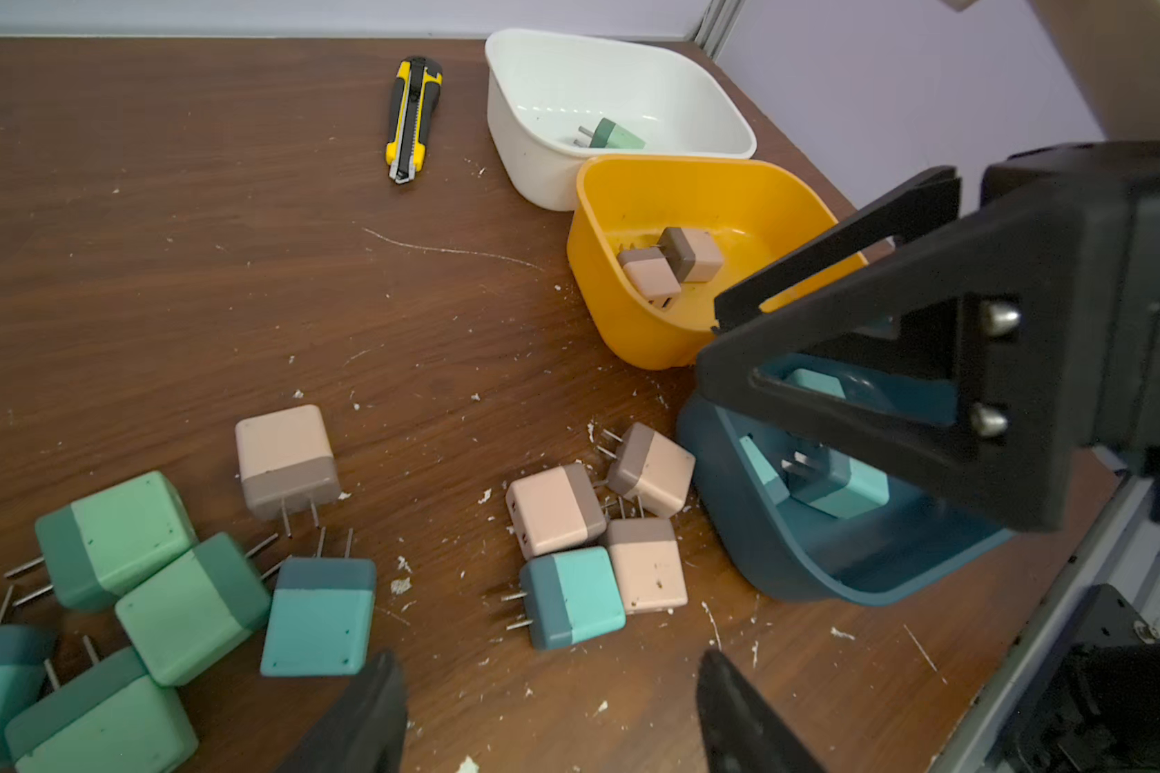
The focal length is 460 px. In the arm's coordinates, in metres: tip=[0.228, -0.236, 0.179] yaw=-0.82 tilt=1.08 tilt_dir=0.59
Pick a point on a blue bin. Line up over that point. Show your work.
Blue bin: pixel (848, 546)
Spot straight below the gripper: (449, 699)
Offset right in the image ≈ 0.265 m
Offset up in the image ≈ 0.085 m
Image right, in the arm's axes = (cos(yaw), sin(yaw)) = (cos(-0.82), sin(-0.82)) = (0.682, -0.731)
Image up, in the arm's axes = (-sin(yaw), cos(yaw)) = (0.731, 0.682)
Move = offset right × image right + offset up × image up = 0.265 × (0.682, -0.731) + 0.085 × (0.731, 0.682) = (0.243, -0.136) m
Target = tip + move = (0.228, -0.236) + (0.243, -0.136) = (0.471, -0.372) m
Distance to move = √(0.243² + (-0.136)²) = 0.278 m
Lined up already (within 0.02 m)? 0.278 ≥ 0.02, so no
